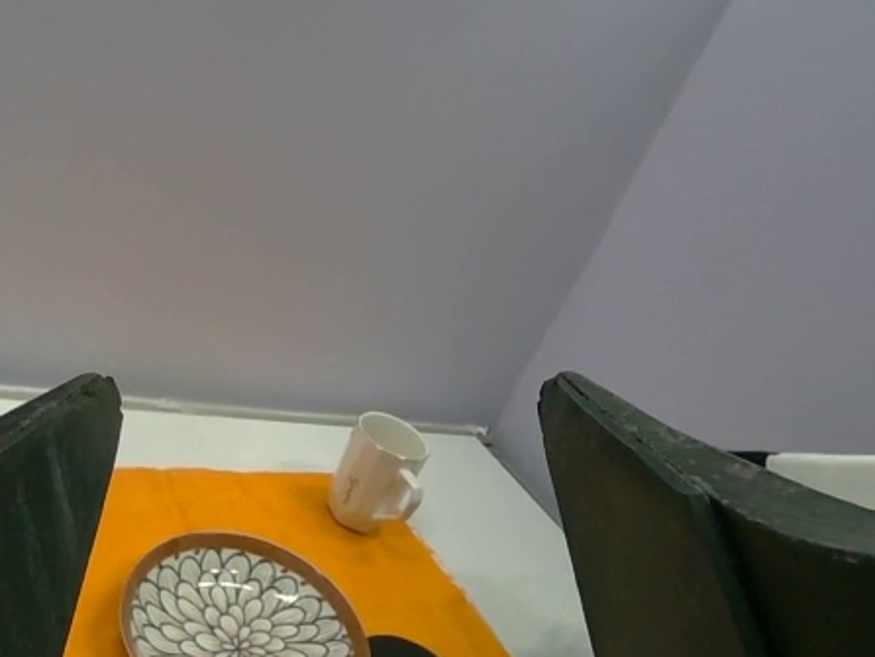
The mug or the plate, farther from camera?
Answer: The mug.
How far into the scene is the placemat, counting from the camera? I need it in inches. Round it.
Answer: 31 inches.
For a two-finger grasp, how wide is the mug? I need it in inches. Round it.
Answer: 4 inches.
